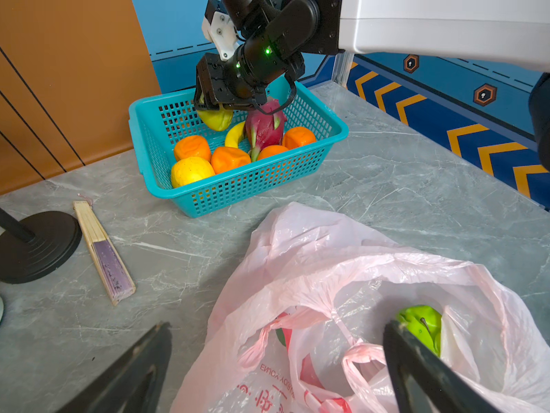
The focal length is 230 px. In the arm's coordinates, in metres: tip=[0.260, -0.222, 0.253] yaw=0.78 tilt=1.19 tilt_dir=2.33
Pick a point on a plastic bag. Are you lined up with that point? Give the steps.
Plastic bag: pixel (324, 280)
Going straight down, the gripper lands at: (263, 391)
Gap right in the picture: about 0.043 m
Gap up in the picture: about 0.055 m
Picture right, in the arm's axes = (cos(yaw), sin(yaw)) = (cos(0.78), sin(0.78)) = (0.711, 0.703)
Picture up, in the arm's axes = (-sin(yaw), cos(yaw)) = (-0.703, 0.711)
Move = gap right * picture right + gap up * picture up = 0.043 * (0.711, 0.703) + 0.055 * (-0.703, 0.711) = (-0.008, 0.069) m
Target = tip + move = (0.260, -0.222) + (-0.008, 0.069) = (0.252, -0.153) m
Length of the move = sqrt((-0.008)^2 + 0.069^2) = 0.069 m
Lined up (within 0.02 m)? 0.069 >= 0.02, so no
